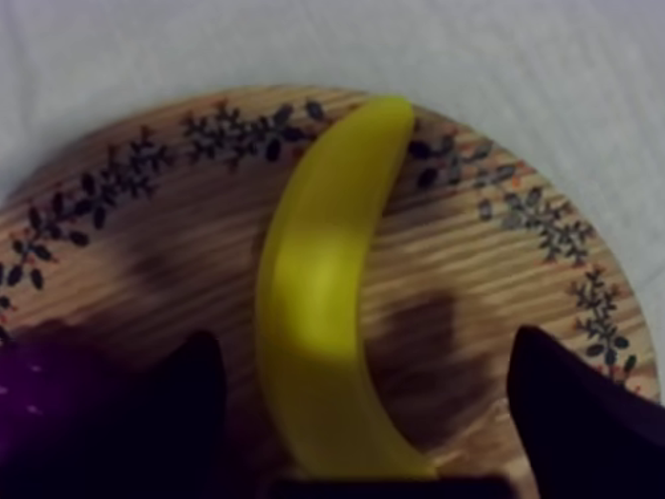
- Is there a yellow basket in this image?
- No.
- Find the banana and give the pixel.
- [319, 285]
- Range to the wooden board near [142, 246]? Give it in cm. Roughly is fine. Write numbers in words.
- Seventeen centimetres.
